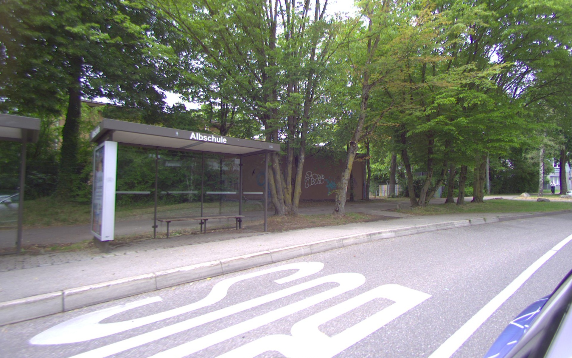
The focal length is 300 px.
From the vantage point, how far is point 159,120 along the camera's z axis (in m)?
12.8

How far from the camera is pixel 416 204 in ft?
52.4

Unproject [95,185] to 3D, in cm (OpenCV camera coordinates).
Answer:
(-778, 38, 1235)

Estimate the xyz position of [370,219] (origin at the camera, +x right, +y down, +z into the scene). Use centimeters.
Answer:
(324, 155, 1086)

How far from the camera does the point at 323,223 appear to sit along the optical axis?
370 inches

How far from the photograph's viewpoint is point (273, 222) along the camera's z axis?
9537mm

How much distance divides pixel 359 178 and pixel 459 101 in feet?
36.2

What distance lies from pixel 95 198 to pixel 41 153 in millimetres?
5530

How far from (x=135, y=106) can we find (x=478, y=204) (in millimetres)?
18797

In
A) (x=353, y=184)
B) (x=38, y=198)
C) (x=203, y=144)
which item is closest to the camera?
(x=203, y=144)

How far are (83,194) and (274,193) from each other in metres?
7.92

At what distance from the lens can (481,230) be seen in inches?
335

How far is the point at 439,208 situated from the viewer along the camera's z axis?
1522 centimetres

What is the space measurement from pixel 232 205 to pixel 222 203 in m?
0.50

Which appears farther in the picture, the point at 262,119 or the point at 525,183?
the point at 525,183

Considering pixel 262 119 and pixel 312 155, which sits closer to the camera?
pixel 262 119

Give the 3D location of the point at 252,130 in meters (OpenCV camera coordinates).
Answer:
(-1.78, -2.56, 17.52)

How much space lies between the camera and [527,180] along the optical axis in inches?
1590

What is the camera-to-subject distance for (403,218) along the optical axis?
11086 mm

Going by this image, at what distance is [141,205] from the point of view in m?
12.6

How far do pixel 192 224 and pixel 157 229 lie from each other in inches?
45.9

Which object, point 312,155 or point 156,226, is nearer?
point 156,226

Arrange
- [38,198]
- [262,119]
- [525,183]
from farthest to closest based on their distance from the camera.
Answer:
[525,183] → [38,198] → [262,119]
